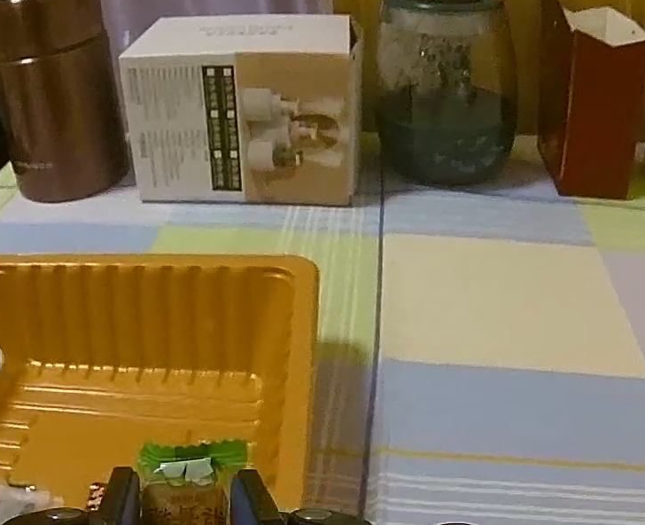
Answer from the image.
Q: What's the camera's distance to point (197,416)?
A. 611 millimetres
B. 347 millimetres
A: B
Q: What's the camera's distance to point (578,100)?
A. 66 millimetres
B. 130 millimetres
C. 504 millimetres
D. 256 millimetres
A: C
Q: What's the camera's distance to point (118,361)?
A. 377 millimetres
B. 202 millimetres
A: A
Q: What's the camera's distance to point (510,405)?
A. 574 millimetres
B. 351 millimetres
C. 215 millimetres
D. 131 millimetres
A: B
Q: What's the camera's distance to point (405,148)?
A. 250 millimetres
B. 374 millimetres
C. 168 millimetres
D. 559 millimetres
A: D
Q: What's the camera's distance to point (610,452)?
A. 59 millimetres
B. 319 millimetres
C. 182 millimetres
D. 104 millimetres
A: B
